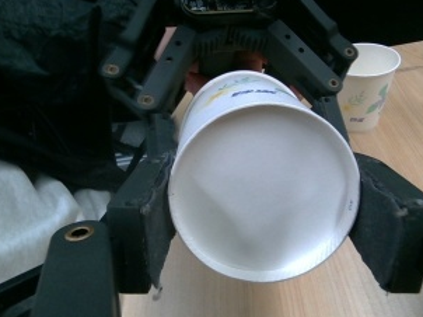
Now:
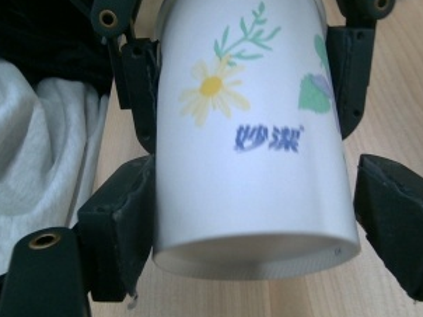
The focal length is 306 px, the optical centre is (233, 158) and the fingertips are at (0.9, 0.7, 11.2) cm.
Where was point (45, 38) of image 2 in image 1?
[84, 160]
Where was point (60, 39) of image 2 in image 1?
[94, 160]
